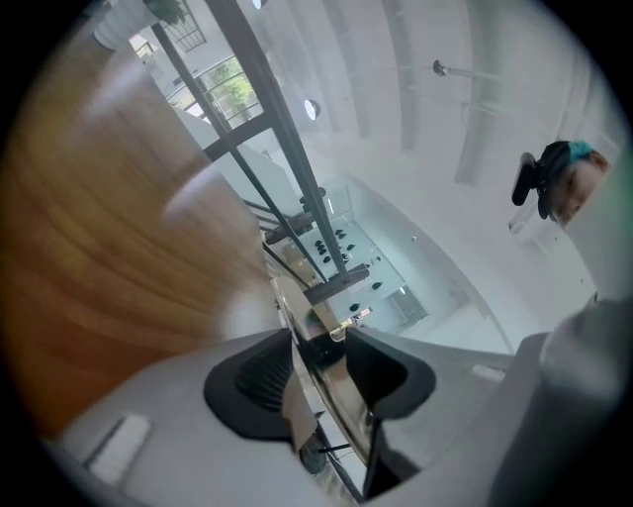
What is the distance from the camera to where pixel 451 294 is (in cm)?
259.4

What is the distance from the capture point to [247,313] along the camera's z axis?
0.211 m

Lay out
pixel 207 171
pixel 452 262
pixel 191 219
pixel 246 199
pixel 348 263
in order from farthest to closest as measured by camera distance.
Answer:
pixel 348 263 → pixel 246 199 → pixel 452 262 → pixel 207 171 → pixel 191 219

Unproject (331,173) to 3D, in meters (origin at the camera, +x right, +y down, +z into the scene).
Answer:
(0.313, -1.872, 3.149)

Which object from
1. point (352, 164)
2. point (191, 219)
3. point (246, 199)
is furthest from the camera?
point (352, 164)

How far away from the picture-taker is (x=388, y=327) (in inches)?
145.92

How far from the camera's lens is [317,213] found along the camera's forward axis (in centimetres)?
78.5

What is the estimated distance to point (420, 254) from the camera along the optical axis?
10.492 ft

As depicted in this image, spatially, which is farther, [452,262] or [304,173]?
[452,262]

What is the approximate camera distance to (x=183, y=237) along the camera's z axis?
0.503ft

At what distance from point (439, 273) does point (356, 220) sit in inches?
103.28

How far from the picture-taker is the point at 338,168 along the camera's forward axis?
3078 millimetres

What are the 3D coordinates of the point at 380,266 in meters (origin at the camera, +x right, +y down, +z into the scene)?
(1.511, 0.266, 3.476)

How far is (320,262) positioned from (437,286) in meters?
2.801

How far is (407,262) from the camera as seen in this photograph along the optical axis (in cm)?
324.6

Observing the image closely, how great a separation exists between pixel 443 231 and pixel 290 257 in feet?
10.397

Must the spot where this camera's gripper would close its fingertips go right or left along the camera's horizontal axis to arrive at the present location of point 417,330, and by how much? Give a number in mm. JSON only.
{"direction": "right", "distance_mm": 1993}

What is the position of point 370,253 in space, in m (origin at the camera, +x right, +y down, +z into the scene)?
(1.341, -0.075, 3.718)

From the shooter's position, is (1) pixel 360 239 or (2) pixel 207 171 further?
(1) pixel 360 239

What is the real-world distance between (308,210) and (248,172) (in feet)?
6.829

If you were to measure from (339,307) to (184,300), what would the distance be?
3413mm

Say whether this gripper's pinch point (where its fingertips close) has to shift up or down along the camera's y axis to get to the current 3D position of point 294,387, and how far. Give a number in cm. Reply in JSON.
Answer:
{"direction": "down", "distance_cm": 15.6}

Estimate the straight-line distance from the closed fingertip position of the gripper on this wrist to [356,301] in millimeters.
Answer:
3409

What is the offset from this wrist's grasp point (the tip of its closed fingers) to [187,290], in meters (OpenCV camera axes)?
(-0.148, -0.016, 0.019)

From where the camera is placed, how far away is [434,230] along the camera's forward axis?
5.214 feet

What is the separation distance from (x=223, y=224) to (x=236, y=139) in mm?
373

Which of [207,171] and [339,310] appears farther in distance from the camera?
[339,310]
